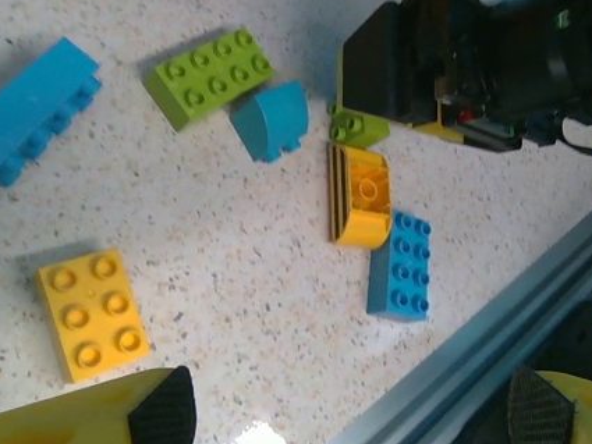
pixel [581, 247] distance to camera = 47 cm
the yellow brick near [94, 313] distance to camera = 23 cm
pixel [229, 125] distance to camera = 30 cm
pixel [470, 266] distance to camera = 38 cm
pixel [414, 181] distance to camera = 37 cm
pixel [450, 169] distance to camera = 40 cm
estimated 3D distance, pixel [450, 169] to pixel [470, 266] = 7 cm
